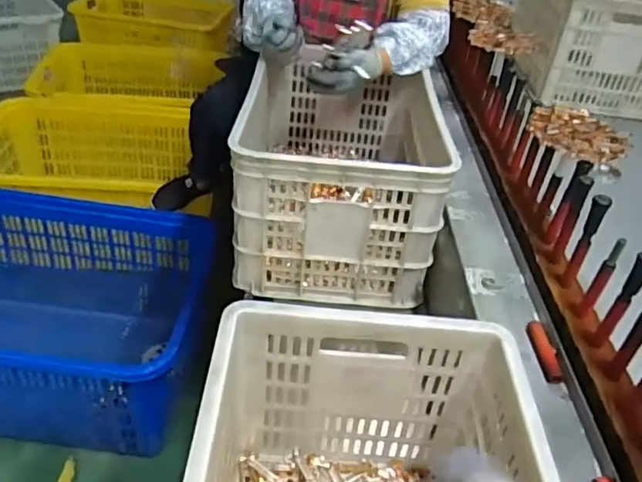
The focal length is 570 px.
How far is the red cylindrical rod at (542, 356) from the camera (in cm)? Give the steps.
Opposite edges: (532, 321), (557, 383)
Physical size: about 8.1 cm
Apparent size = sqrt((557 - 532)^2 + (383 - 321)^2) = 67 px
Depth = focal length * physical size / apparent size = 570 * 8.1 / 67 = 68.9 cm
